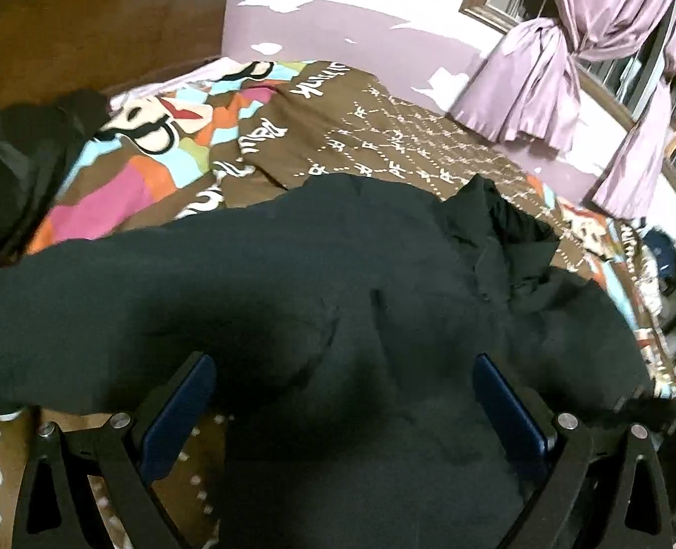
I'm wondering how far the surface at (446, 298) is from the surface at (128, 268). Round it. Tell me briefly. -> Just about 0.28m.
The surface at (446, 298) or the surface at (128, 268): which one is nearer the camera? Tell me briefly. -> The surface at (128, 268), I think.
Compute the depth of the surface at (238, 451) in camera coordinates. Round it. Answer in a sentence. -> I'd say 0.14m.
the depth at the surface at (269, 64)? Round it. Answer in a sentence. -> The surface at (269, 64) sits about 0.73m away.
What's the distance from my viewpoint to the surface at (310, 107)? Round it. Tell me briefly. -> Looks like 0.62m.
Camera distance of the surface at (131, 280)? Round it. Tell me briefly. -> Roughly 0.17m.
